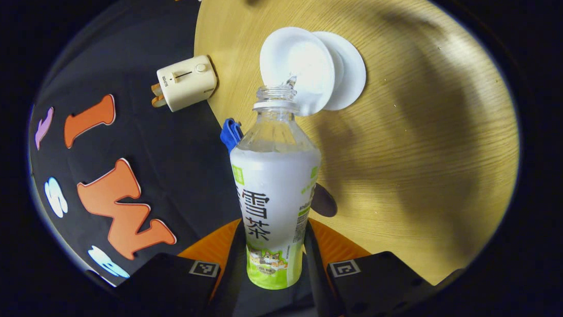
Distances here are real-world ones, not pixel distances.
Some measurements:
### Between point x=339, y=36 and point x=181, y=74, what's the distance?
Around 0.380 metres

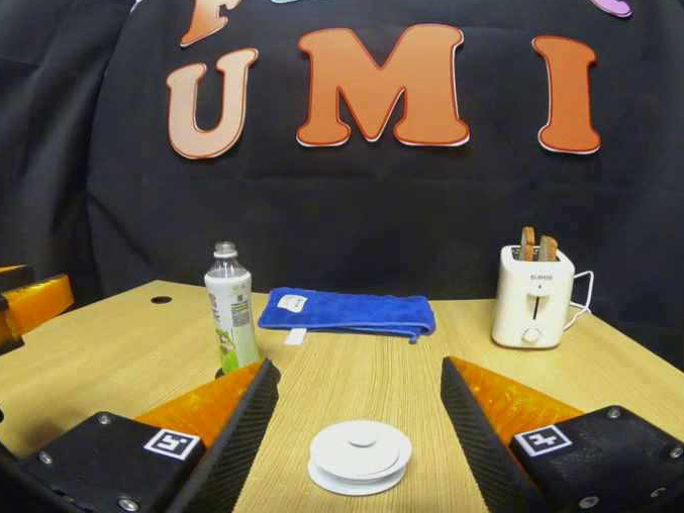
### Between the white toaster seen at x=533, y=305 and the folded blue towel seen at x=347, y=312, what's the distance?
Around 0.356 metres

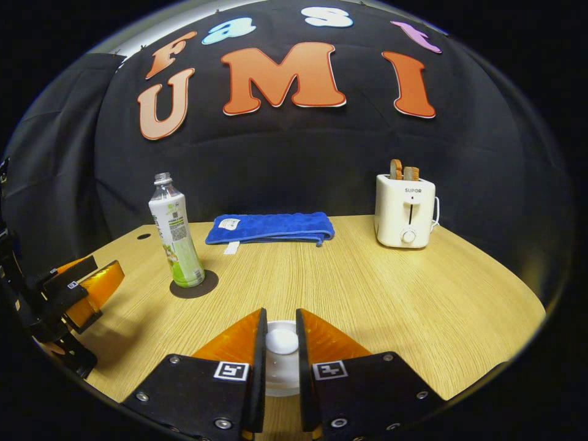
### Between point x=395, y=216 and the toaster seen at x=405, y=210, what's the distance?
Around 0.028 metres

